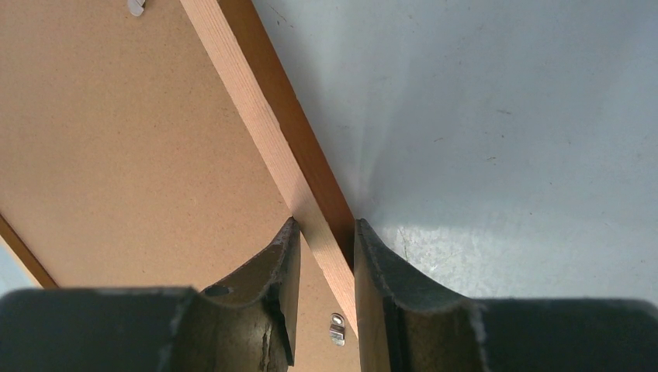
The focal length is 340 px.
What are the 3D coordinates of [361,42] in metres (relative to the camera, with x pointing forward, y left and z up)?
(0.118, -0.010, 0.051)

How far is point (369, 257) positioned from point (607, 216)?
0.083 m

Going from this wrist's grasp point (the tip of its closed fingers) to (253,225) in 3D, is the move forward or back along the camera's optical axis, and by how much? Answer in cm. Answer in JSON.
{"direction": "forward", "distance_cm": 2.3}

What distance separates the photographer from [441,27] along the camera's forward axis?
0.107 m

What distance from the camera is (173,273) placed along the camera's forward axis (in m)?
0.225

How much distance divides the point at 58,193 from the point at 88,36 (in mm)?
143

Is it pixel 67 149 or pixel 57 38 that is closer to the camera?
pixel 57 38

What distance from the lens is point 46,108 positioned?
20.7 centimetres

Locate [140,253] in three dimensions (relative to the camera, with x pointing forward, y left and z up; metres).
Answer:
(0.234, 0.135, -0.048)

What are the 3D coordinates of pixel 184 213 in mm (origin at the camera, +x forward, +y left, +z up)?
(193, 85, -16)

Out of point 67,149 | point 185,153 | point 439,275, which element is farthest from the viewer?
point 67,149

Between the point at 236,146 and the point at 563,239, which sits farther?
the point at 236,146

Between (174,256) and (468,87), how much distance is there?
0.197 m

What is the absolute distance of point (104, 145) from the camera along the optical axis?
199mm

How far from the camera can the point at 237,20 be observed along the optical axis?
121 millimetres

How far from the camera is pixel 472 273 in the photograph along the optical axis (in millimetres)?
140

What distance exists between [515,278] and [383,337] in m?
0.095

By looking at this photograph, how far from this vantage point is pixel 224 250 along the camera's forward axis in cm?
19.1

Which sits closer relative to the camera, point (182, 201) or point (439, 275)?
point (439, 275)

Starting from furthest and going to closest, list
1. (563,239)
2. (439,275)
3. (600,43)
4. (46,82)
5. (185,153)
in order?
(46,82) → (185,153) → (439,275) → (563,239) → (600,43)

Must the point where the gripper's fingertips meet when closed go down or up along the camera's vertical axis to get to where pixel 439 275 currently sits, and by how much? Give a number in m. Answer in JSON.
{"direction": "down", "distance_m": 0.023}

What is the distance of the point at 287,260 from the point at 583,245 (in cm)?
10.5

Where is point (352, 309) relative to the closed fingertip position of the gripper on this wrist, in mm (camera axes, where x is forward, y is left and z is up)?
(6, -11, -41)

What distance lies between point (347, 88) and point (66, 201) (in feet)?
0.794

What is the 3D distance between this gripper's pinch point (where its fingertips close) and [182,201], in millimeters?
92

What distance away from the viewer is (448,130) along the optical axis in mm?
119

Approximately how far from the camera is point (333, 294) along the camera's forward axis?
170mm
